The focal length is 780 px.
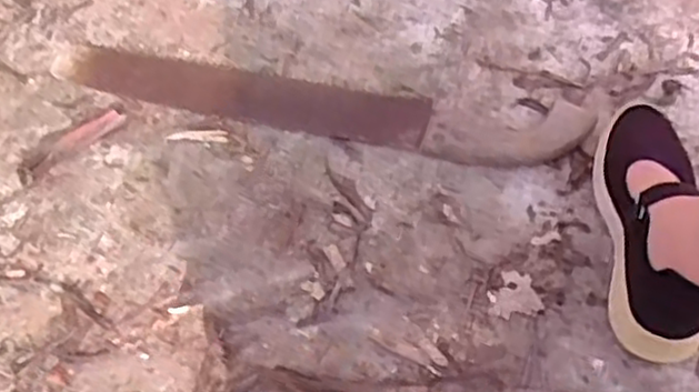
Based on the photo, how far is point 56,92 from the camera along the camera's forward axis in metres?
0.837

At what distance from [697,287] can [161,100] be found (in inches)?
21.66

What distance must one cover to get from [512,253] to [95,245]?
391 millimetres

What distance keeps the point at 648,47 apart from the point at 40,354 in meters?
0.682

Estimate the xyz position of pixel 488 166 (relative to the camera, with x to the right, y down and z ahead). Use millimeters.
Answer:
(136, -29, 766)

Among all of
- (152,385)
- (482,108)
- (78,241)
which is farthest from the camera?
(482,108)

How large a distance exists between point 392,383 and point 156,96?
0.400 m

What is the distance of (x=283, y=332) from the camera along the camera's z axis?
2.256 feet

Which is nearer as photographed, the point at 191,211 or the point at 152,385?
the point at 152,385

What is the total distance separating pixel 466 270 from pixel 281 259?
17.0 centimetres

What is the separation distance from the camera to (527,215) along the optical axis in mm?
747

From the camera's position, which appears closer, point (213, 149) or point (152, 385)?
point (152, 385)

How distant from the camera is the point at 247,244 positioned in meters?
0.734

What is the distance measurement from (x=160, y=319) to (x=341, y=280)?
0.539 ft

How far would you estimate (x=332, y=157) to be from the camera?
0.788 metres

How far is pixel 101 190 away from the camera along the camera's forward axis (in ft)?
2.531

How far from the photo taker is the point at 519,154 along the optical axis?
0.765 metres

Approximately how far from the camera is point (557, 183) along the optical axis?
0.760 m

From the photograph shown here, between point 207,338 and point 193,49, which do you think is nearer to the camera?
point 207,338

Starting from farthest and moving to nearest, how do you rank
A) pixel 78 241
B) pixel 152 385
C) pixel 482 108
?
pixel 482 108
pixel 78 241
pixel 152 385

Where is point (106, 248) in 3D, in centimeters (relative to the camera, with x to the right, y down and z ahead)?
(-22.9, 4.9, 73.8)

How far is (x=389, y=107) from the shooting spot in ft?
2.668

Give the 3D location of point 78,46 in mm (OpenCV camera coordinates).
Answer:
(-301, -166, 871)
